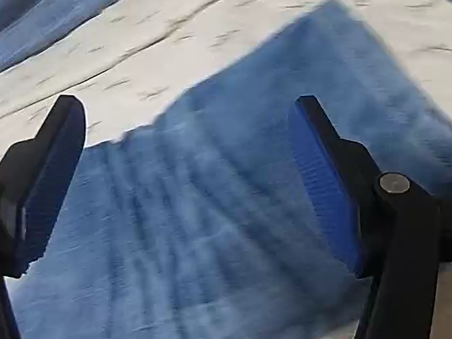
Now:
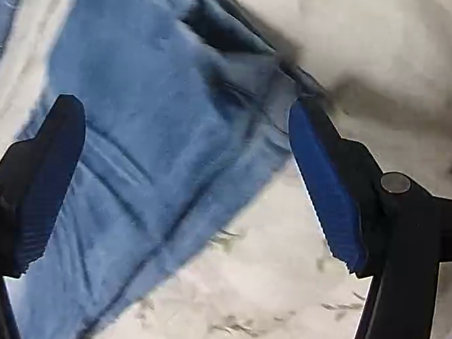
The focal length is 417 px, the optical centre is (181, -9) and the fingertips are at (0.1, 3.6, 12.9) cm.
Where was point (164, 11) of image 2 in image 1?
[383, 102]
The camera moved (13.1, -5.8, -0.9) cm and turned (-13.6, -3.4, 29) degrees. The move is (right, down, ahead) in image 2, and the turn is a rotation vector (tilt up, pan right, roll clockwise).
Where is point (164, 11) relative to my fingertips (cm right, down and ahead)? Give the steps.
In image 1: (383, 102)
Lens distortion: too large to triangulate
Estimated depth ≈ 20.3 cm
Right of the camera = (x - centre x) * depth / focal length = (164 - 181) * 20.3 / 417 = -0.8 cm
Down from the camera = (y - centre y) * depth / focal length = (11 - (-9)) * 20.3 / 417 = 1.0 cm
From the fingertips = (right, down, depth) - fingertips = (-0.8, 1.0, 20.3) - (0.1, 3.6, 12.9) = (-0.9, -2.6, 7.4) cm
Is that point where the fingertips would close? no
